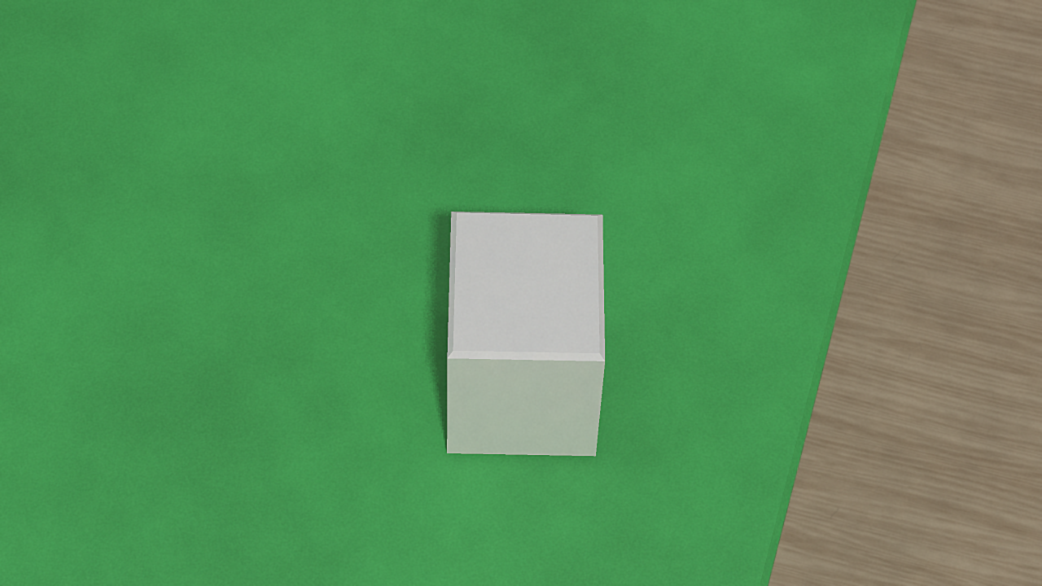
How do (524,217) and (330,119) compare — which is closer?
(524,217)

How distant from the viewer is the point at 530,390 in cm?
63.7

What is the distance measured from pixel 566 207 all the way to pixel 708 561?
121 mm

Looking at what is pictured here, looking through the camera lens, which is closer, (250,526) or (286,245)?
(250,526)

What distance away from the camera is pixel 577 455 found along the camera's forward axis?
0.664 meters

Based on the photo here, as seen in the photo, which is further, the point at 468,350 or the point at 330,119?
the point at 330,119

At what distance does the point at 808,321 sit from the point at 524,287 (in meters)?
0.098

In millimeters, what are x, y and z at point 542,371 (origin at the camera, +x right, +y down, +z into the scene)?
(6, 20, 630)

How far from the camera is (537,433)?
655mm

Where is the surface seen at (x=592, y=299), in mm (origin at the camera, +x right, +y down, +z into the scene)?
(18, 2, 635)

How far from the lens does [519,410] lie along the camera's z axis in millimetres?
646

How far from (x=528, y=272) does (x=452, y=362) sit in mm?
33

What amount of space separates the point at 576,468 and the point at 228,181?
0.453ft

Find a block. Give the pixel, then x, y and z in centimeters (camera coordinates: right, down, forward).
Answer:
(525, 334), at (0.1, 1.0, 62.8)

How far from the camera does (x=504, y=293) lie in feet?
2.085

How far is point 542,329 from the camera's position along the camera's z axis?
62.9cm

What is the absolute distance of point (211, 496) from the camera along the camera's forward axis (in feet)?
2.151

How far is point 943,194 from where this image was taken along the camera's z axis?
1.607 meters
